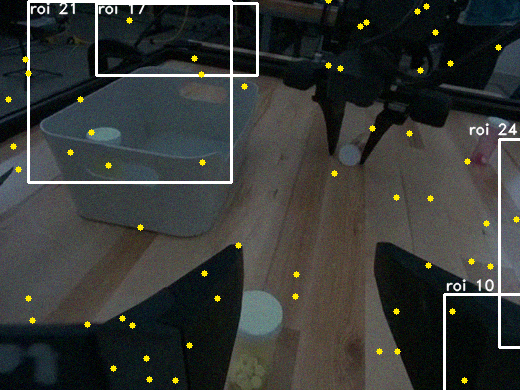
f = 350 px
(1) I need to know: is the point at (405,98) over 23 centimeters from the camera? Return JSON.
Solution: {"value": true}
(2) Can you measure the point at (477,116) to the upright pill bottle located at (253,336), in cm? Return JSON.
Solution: {"value_cm": 68.0}
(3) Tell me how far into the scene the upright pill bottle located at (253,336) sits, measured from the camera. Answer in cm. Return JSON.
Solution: {"value_cm": 17.5}
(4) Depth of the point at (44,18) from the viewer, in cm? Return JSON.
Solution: {"value_cm": 367.7}
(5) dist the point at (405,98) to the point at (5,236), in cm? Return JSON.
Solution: {"value_cm": 40.0}
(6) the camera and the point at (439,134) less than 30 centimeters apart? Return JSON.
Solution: {"value": false}
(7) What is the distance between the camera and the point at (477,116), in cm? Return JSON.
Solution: {"value_cm": 65.5}
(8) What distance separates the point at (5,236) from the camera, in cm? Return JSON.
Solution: {"value_cm": 29.2}
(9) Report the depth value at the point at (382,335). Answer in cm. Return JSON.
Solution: {"value_cm": 24.4}
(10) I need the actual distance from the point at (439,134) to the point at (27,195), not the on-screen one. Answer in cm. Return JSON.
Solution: {"value_cm": 56.3}
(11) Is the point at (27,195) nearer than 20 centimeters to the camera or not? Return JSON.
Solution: {"value": false}
